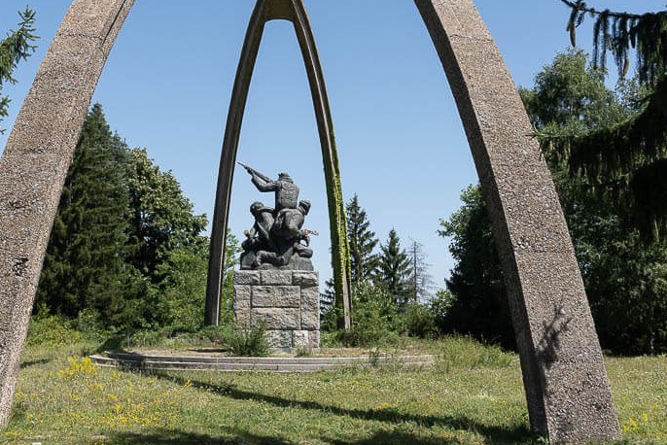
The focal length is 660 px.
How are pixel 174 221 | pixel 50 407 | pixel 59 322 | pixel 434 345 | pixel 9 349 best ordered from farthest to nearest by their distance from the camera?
pixel 174 221, pixel 59 322, pixel 434 345, pixel 50 407, pixel 9 349

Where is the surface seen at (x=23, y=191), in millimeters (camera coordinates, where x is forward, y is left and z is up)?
(6714, 3271, 320)

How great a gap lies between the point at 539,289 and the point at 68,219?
83.4ft

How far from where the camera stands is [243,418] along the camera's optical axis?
7.62 metres

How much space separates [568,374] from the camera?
657 centimetres

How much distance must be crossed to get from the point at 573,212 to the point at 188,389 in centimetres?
1487

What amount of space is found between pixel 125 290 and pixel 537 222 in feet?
87.7

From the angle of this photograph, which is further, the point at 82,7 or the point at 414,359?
the point at 414,359

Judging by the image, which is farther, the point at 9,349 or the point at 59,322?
the point at 59,322

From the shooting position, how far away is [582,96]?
93.0ft

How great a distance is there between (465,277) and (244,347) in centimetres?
1487

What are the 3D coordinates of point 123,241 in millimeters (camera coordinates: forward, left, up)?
(31931, 10365, -934)

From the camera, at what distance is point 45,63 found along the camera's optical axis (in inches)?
289

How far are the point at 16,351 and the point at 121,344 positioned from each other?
9132 millimetres

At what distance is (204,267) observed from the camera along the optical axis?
30175 mm

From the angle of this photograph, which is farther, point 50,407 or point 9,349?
point 50,407

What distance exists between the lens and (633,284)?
19.6 m

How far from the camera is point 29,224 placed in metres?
6.61

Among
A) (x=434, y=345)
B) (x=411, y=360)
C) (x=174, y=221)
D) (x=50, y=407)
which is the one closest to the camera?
(x=50, y=407)

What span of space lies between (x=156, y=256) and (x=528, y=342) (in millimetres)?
30793

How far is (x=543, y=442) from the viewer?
6421 millimetres

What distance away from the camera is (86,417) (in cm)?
730

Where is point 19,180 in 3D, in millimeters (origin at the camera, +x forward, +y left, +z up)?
(6751, 3335, 446)
